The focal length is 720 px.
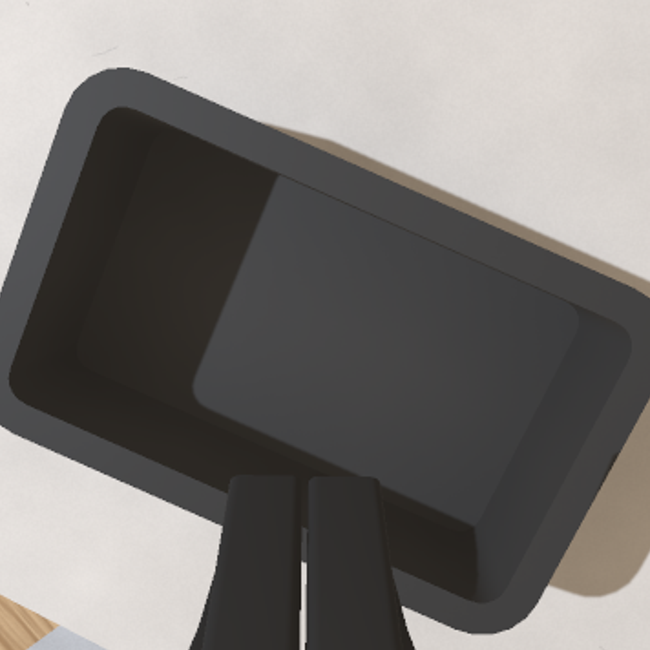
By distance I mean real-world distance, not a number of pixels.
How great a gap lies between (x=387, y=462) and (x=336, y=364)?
0.098 ft

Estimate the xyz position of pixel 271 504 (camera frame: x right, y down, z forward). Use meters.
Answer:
(-0.006, 0.019, 0.075)

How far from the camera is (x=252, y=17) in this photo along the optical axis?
18.1cm

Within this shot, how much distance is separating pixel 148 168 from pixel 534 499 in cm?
12.3

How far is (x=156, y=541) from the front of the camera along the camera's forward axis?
0.202 meters

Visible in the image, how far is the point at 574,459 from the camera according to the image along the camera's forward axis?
15.2cm

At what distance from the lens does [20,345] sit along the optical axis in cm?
15.6

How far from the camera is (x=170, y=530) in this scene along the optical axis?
20.2 cm

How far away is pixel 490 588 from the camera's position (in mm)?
161

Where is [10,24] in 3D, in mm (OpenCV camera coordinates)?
(-80, -76, 184)

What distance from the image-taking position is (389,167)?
7.25 inches

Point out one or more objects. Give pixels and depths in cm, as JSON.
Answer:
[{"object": "tray", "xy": [313, 342], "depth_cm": 18.8}]

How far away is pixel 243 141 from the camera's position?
0.478ft
